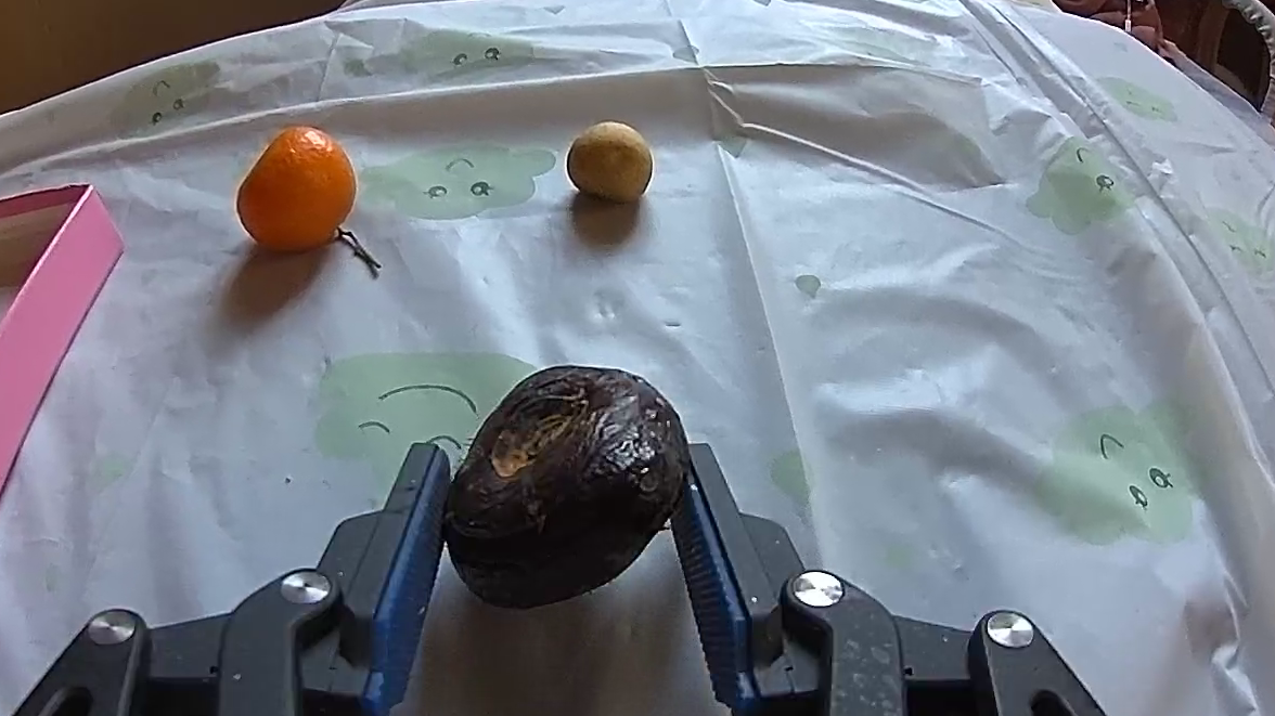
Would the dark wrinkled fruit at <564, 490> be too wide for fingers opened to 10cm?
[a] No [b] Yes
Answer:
a
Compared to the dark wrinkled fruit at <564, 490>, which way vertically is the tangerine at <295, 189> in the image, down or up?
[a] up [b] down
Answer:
a
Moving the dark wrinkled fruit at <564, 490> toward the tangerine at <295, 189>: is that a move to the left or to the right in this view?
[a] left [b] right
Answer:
a
